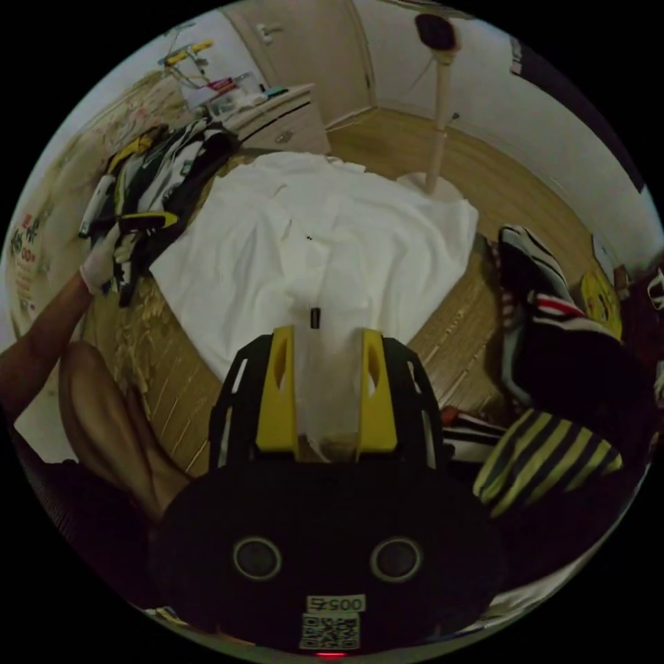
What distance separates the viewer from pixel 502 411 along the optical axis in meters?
0.258

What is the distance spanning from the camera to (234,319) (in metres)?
0.369

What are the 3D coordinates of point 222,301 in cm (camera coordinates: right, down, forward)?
(-24.4, -8.0, 38.3)

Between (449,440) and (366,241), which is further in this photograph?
(366,241)

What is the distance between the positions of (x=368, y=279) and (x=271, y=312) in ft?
0.606

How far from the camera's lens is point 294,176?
39.2 cm

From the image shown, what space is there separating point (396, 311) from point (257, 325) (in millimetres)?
250

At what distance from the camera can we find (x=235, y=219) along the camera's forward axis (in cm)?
41.5

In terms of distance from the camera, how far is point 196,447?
14.08 inches

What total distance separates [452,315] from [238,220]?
0.531 m

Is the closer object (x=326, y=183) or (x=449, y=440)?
(x=449, y=440)

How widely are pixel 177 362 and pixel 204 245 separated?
0.315m

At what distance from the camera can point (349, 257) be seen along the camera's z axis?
33.3 centimetres

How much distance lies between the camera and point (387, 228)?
0.324 metres

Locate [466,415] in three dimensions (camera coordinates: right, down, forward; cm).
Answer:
(21.1, 12.3, 25.3)

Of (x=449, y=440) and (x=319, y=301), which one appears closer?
(x=449, y=440)

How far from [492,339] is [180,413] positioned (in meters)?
0.694

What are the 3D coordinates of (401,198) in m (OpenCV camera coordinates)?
(0.138, -0.283, 0.324)

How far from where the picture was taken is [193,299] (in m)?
0.401

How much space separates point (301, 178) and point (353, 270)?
0.308 m

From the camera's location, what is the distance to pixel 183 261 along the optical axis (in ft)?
1.443
